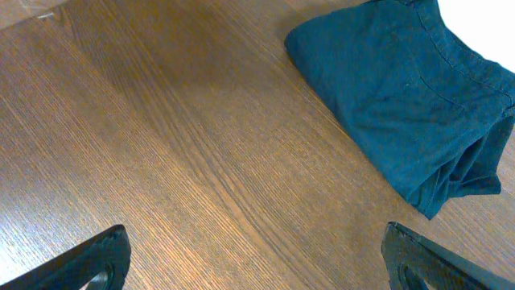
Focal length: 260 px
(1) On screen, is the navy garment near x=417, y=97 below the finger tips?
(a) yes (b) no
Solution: (b) no
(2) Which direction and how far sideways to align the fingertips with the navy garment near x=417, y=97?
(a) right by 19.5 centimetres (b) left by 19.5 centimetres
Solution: (a) right by 19.5 centimetres
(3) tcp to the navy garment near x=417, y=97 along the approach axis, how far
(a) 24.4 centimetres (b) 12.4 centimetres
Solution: (a) 24.4 centimetres
